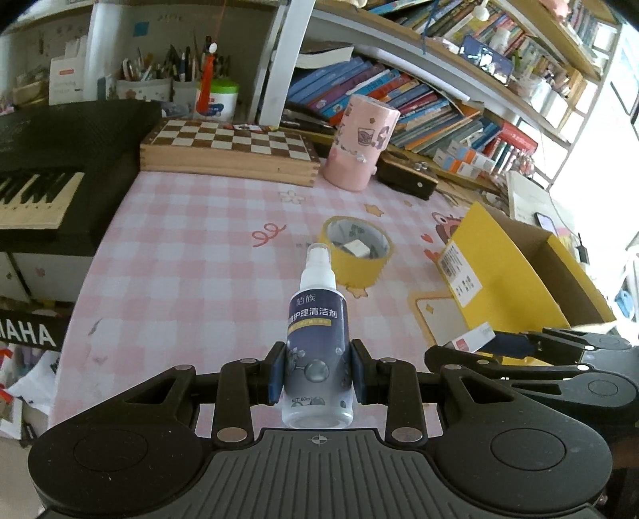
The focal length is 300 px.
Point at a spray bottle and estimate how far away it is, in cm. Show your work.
Location: (317, 339)
Edge pixels: (286, 336), (348, 336)
Size in the image = 348 − 286 = 62 px
Actual size ≈ 3.0 cm
Distance = focal length × actual size ÷ size in the image = 300 × 3.0 ÷ 62 = 14.5 cm
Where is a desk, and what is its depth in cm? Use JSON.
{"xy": [191, 247], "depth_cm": 31.0}
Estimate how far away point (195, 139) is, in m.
0.403
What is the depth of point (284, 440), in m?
0.059
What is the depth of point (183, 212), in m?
0.347
